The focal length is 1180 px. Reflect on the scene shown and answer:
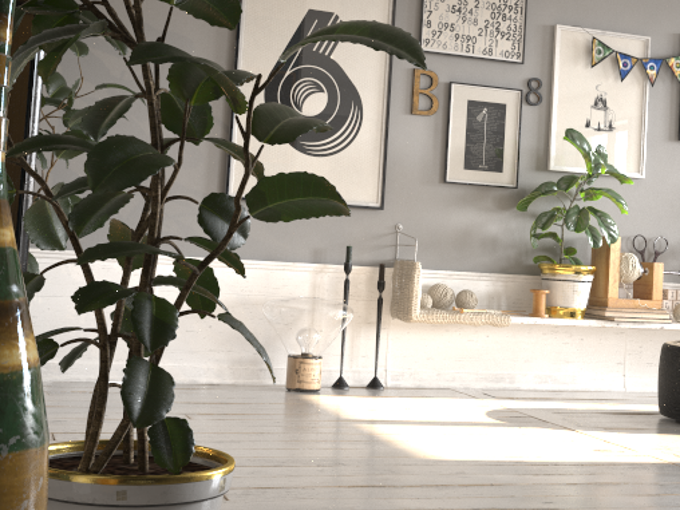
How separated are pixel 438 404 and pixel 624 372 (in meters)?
1.52

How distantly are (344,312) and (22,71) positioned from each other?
10.4ft

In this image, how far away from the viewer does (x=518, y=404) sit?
5543 millimetres

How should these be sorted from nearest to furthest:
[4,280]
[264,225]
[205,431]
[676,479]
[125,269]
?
1. [4,280]
2. [125,269]
3. [676,479]
4. [205,431]
5. [264,225]

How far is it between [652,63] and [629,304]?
1.36 meters

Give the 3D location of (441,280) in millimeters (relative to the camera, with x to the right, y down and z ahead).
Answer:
(523, 130, 6117)

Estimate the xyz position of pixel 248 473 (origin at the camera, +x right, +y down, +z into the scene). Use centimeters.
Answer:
(-27, 64, 355)

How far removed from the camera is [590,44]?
632 cm

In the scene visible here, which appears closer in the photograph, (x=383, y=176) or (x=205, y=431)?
(x=205, y=431)

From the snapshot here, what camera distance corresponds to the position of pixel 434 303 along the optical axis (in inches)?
236

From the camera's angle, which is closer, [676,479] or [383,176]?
[676,479]

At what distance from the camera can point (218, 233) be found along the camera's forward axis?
212 cm

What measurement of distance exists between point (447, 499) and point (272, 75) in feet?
5.59

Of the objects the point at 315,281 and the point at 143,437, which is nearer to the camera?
the point at 143,437

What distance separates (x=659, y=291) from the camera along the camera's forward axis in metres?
6.19

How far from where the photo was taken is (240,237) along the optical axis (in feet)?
7.11

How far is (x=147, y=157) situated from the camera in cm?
189

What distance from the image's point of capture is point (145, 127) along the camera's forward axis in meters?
5.67

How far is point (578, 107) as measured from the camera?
630 centimetres

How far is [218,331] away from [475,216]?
146 cm

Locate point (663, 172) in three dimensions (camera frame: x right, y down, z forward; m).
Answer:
(1.80, -0.46, 6.49)

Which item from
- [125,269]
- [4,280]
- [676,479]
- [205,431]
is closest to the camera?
[4,280]

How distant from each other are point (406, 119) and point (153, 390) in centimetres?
431
